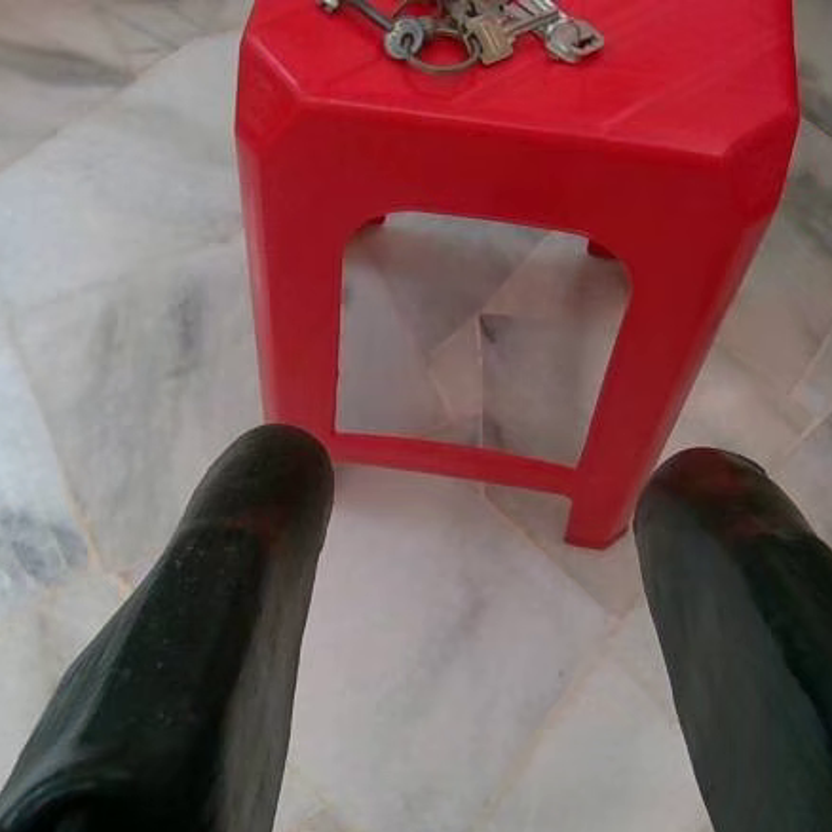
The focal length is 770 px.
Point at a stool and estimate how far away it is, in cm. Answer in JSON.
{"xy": [517, 135], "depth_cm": 34.2}
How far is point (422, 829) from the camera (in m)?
0.632
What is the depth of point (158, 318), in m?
0.822
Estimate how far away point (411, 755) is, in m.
0.654
